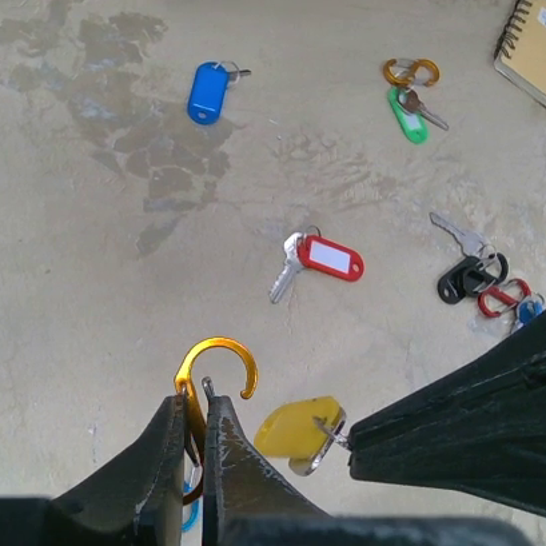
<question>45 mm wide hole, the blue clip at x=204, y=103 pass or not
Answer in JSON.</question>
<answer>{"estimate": true}</answer>
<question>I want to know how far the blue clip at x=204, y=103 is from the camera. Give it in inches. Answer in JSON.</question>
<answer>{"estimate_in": 13.4}</answer>
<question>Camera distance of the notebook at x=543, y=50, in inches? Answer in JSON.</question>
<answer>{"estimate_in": 18.0}</answer>
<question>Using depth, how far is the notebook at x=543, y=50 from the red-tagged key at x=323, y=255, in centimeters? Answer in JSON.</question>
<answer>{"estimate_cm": 31.9}</answer>
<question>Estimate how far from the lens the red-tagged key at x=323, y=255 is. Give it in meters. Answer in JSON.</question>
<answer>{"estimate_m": 0.340}</answer>
